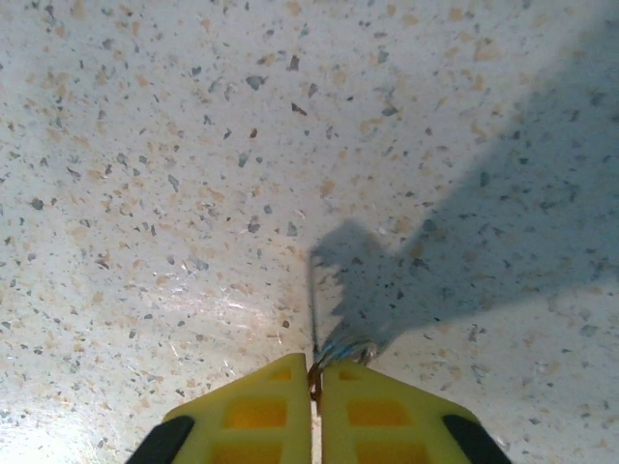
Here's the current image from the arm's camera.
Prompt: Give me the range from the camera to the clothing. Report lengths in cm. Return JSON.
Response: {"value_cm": null}

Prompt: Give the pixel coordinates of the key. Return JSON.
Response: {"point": [315, 375]}

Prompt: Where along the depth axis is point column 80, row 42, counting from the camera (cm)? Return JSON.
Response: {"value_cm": 9.3}

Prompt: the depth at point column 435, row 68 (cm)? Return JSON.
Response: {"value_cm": 8.2}

